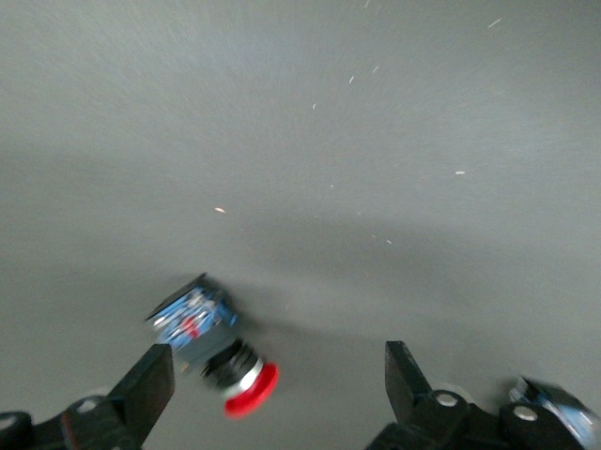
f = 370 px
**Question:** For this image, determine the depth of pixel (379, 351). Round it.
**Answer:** 24 cm

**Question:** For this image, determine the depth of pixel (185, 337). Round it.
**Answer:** 20 cm

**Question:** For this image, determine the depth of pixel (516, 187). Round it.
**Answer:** 22 cm

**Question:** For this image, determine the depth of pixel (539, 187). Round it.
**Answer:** 22 cm

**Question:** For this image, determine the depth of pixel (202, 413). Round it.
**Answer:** 24 cm

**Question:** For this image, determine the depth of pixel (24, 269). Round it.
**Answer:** 21 cm

